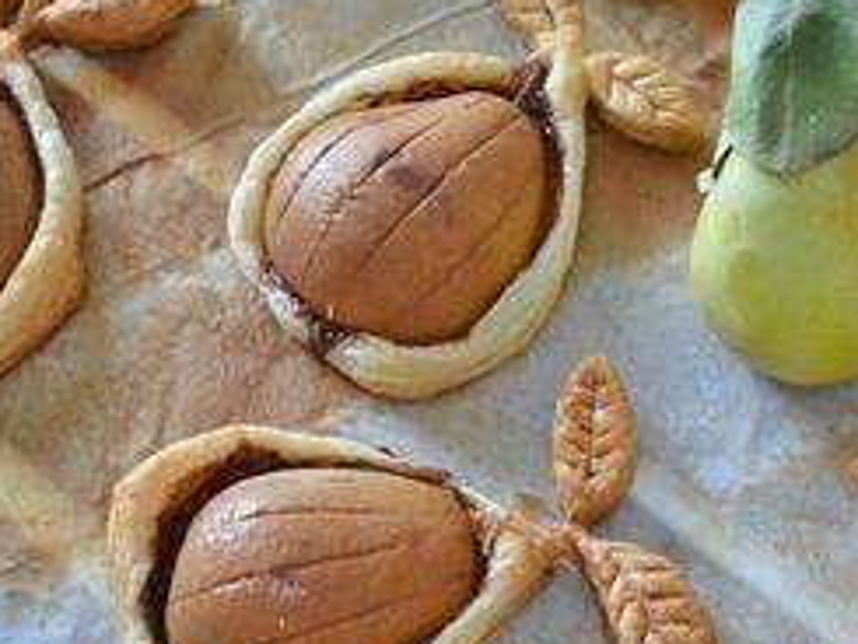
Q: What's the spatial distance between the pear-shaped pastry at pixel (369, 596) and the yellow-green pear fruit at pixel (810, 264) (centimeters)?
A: around 15.0 cm
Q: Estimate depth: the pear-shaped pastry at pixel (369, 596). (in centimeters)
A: around 72.8 cm
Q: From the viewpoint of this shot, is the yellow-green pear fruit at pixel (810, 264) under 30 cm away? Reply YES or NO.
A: NO
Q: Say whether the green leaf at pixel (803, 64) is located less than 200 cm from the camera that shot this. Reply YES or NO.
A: YES
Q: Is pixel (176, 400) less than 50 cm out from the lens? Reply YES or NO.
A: NO
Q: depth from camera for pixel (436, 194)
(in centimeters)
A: around 78.8 cm
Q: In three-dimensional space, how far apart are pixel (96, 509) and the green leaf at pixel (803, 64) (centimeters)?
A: around 22.5 cm
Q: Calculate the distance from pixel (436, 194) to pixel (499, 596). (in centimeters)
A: around 12.1 cm
